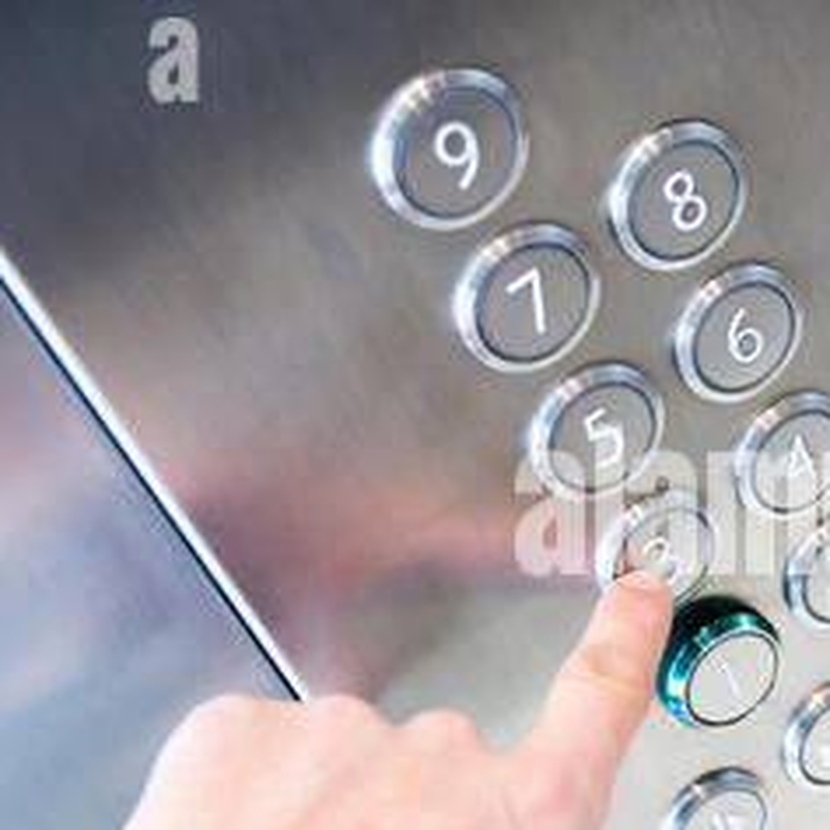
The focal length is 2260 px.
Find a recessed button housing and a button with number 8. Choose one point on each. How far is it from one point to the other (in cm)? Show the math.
Recessed button housing: pixel (450, 148), depth ≈ 48.1 cm
Button with number 8: pixel (674, 194), depth ≈ 51.4 cm
Difference across the image ≈ 4.7 cm
Depth difference = 51.4 − 48.1 = 3.3 cm
Total distance = √(difference across the image² + depth difference²) = √(4.7² + 3.3²) = 5.7 cm
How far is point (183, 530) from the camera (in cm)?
48.6
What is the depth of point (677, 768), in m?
0.589
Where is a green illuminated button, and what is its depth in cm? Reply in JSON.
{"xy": [719, 663], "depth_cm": 57.0}
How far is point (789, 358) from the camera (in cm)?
55.1
